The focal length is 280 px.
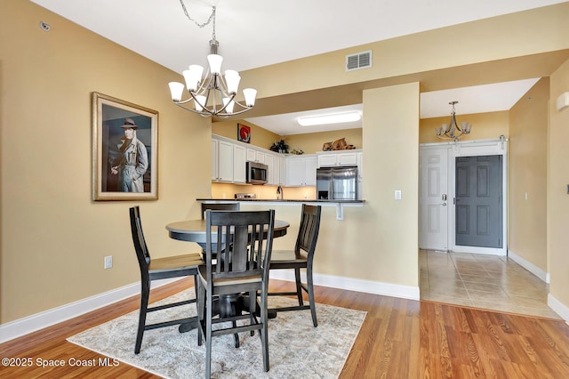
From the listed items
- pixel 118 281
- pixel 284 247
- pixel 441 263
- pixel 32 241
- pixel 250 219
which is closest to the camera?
pixel 250 219

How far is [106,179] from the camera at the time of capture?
2.82 m

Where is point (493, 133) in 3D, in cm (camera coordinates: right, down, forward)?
(388, -103, 523)

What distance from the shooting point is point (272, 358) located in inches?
73.4

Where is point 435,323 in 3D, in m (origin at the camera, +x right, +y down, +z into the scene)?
(1.29, 1.15, 2.43)

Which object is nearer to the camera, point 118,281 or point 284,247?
point 118,281

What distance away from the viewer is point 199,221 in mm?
2479

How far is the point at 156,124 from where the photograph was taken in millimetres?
3330

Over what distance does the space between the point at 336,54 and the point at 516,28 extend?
1.61m

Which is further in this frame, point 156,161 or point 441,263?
point 441,263

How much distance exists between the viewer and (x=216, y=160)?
4.61 meters

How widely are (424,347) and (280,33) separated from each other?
2.98 meters

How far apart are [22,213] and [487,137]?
672cm

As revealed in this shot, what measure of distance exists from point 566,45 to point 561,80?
0.38 m

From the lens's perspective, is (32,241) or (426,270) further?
(426,270)

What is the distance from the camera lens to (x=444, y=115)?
17.9 feet

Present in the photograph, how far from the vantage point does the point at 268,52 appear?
126 inches

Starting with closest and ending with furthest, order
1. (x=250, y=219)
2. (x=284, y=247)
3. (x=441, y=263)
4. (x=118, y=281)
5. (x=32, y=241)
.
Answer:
(x=250, y=219) < (x=32, y=241) < (x=118, y=281) < (x=284, y=247) < (x=441, y=263)

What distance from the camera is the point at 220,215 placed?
165 cm

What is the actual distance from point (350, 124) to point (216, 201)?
3469 millimetres

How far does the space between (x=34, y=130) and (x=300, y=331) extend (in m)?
2.71

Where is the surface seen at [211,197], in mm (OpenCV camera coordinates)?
(-1102, 127, 4246)

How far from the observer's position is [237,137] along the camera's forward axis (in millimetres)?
5484
